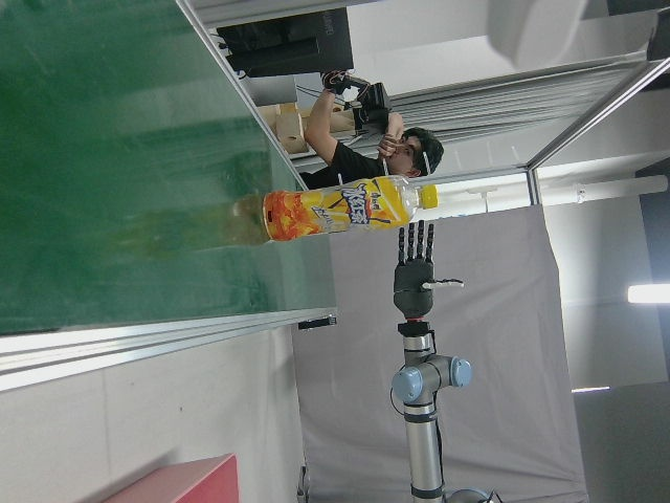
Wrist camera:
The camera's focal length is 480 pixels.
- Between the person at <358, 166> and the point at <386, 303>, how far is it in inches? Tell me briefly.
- 23.1 inches or so.
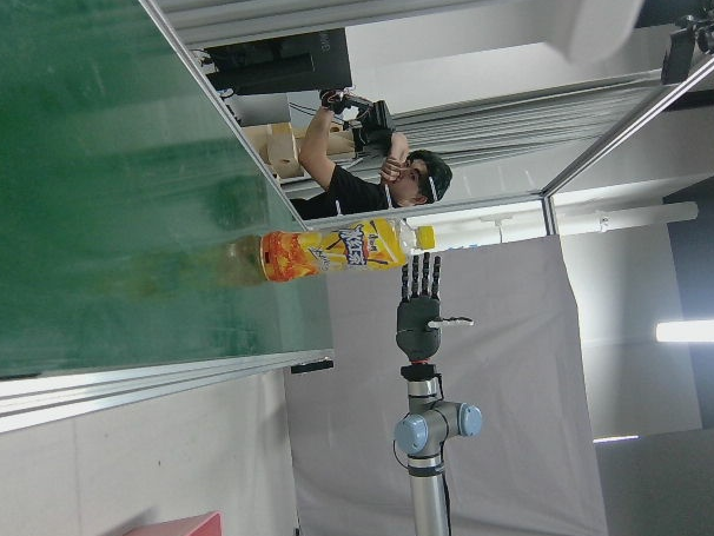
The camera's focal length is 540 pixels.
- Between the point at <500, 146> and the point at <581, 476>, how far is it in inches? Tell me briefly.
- 75.8 inches or so.
